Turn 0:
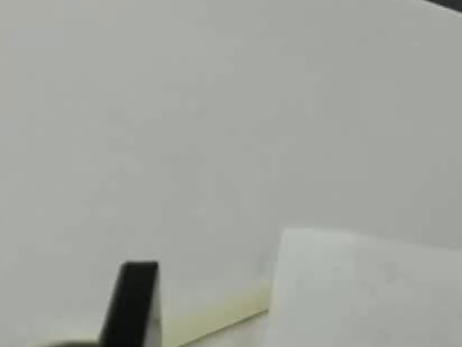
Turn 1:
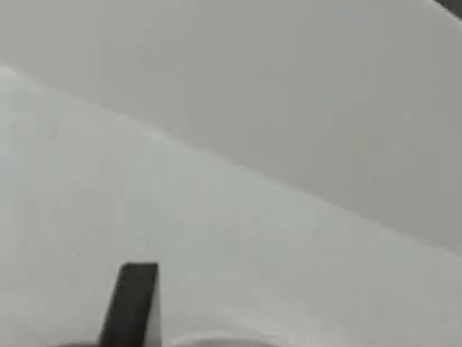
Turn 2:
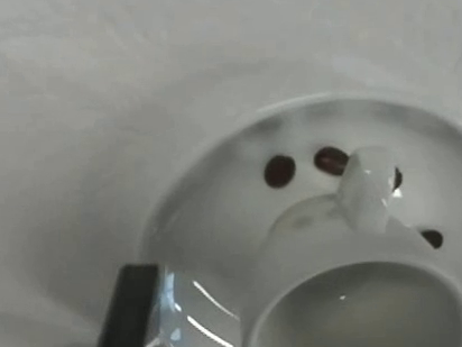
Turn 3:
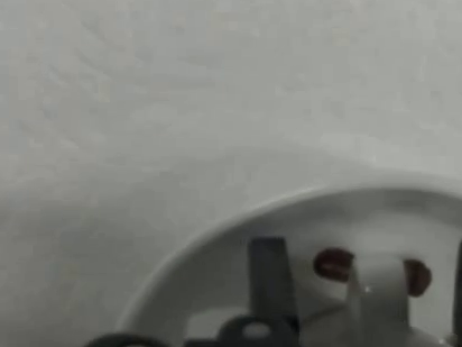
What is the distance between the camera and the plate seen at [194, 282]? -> 19.7 centimetres, roughly.
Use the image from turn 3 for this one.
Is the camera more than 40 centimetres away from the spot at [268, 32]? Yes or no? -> no
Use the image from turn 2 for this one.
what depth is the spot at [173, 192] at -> I'd estimate 25.2 centimetres.
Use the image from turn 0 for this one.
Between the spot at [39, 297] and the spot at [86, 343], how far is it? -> Around 3.0 centimetres, point to point.
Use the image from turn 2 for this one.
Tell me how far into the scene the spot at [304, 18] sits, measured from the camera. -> The camera is 23.1 centimetres from the spot at [304, 18].
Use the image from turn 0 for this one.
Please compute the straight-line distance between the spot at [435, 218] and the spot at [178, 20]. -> The distance is about 14.0 centimetres.
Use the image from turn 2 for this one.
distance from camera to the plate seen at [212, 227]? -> Around 25.8 centimetres.
